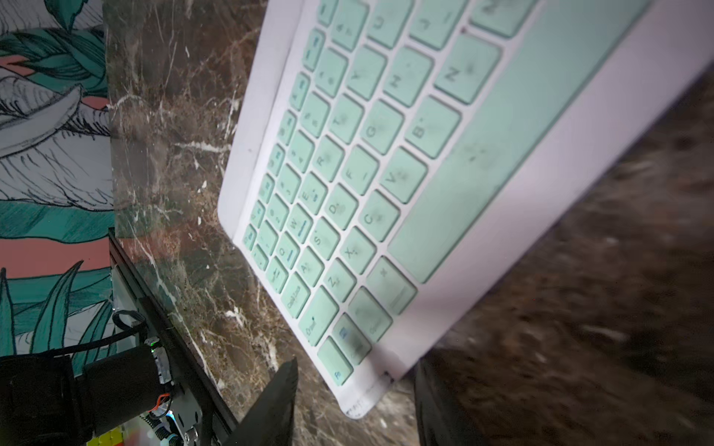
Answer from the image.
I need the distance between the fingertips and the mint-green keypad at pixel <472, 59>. roughly 4.1 inches
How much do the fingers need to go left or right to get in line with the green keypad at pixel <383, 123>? right 0.4 inches
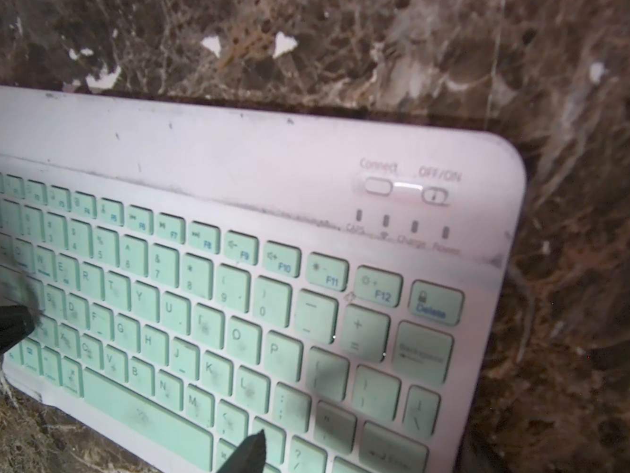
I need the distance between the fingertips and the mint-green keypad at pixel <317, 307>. roughly 1.6 inches
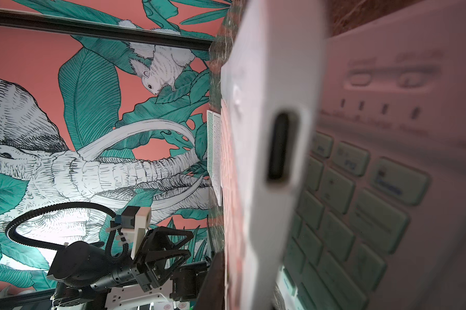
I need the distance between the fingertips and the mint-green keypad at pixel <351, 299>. roughly 2.1 inches
